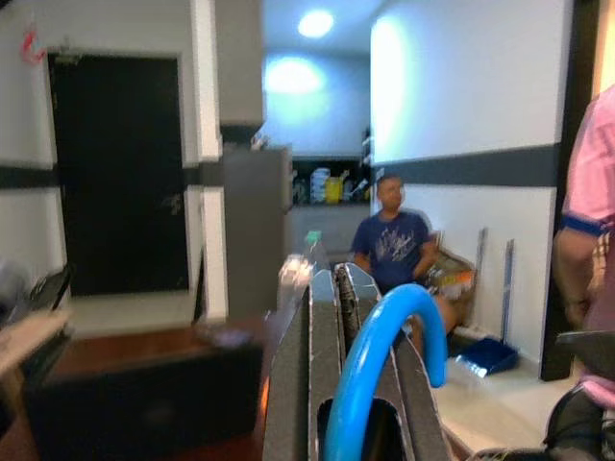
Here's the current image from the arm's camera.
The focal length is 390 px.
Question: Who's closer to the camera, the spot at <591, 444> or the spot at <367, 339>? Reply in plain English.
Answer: The nearer to the camera, of the spot at <591, 444> and the spot at <367, 339>, is the spot at <367, 339>.

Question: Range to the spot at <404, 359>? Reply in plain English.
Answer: The range from the camera to the spot at <404, 359> is 3 inches.

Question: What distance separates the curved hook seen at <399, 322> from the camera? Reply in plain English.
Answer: The camera's distance to the curved hook seen at <399, 322> comes out to 3 inches.

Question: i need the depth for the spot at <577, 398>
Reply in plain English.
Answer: Along the camera's viewing axis, the spot at <577, 398> is 30 inches out.

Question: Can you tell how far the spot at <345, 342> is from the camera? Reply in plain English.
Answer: The camera sees the spot at <345, 342> at a depth of 3 inches.

